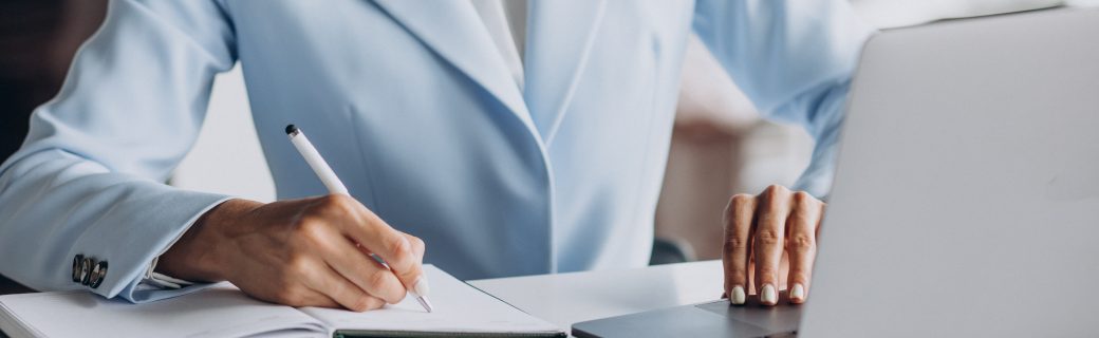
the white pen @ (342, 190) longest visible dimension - 0.135 m
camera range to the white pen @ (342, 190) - 0.885 m
